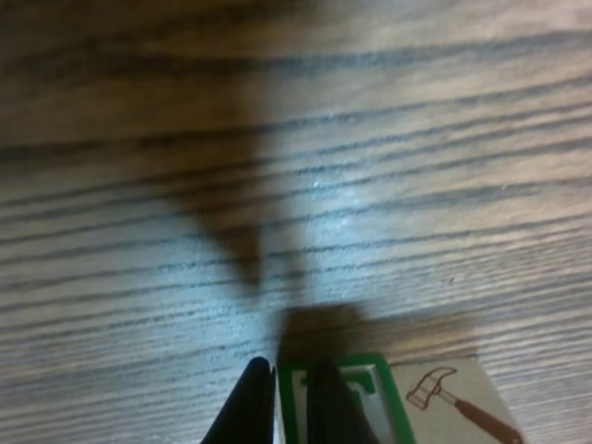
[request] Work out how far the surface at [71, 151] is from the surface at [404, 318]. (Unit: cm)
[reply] 8.6 cm.
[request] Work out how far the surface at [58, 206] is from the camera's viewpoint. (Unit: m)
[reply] 0.082 m.
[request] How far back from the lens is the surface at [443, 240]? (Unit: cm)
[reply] 10.1 cm.
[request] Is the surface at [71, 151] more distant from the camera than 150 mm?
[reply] No.
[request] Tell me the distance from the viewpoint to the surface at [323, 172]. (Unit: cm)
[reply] 8.6 cm.
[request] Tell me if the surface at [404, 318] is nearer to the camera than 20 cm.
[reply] Yes.
